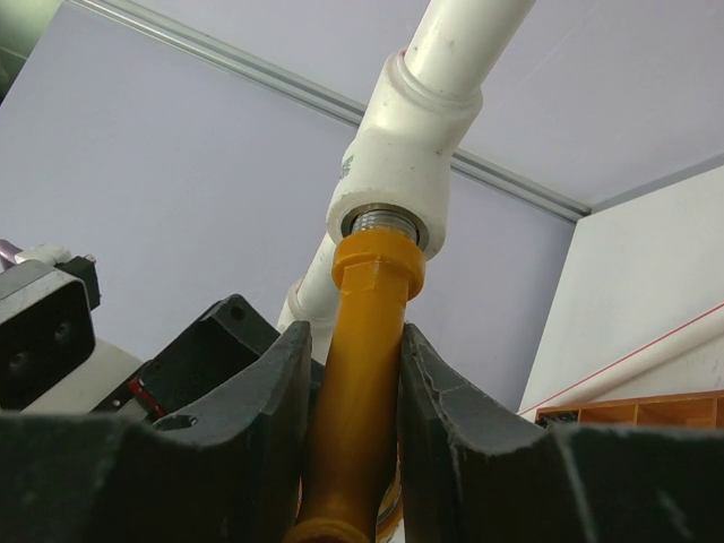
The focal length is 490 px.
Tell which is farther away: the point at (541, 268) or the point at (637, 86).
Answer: the point at (541, 268)
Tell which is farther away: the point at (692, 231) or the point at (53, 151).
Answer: the point at (53, 151)
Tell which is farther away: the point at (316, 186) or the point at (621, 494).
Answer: the point at (316, 186)
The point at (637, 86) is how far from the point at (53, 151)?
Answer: 79.8 cm
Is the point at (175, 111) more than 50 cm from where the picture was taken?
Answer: yes
